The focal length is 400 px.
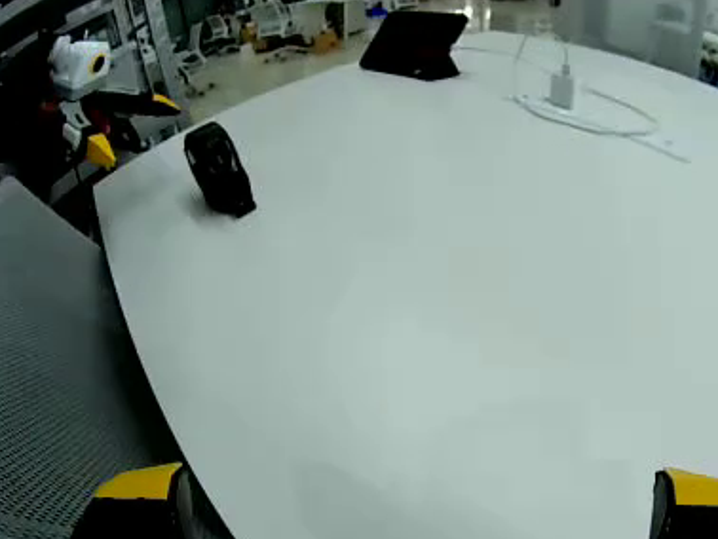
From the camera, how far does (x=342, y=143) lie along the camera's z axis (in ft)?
1.51

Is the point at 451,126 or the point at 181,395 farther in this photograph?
the point at 451,126

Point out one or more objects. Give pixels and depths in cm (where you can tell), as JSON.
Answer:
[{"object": "tape measure", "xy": [219, 164], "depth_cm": 40.1}, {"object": "mesh chair", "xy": [2, 382]}]

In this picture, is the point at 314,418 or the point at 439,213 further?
the point at 439,213

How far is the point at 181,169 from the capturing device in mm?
547

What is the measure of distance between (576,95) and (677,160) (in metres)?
0.21

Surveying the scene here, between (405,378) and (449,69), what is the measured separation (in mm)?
576

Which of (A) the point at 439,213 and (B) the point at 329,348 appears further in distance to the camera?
(A) the point at 439,213

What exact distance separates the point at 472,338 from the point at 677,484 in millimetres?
164

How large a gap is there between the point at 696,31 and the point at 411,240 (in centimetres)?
110.7

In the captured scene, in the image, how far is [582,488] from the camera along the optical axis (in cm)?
15.6

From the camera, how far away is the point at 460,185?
355mm

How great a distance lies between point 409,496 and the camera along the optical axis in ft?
0.58

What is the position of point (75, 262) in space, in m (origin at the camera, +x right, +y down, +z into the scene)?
(-0.313, -0.007, 0.361)

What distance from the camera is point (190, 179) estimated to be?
1.656 ft

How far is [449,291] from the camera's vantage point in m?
0.27

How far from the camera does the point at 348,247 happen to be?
0.32 metres

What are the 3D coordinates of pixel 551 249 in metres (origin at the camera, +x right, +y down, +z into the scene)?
(0.143, -0.015, 0.276)
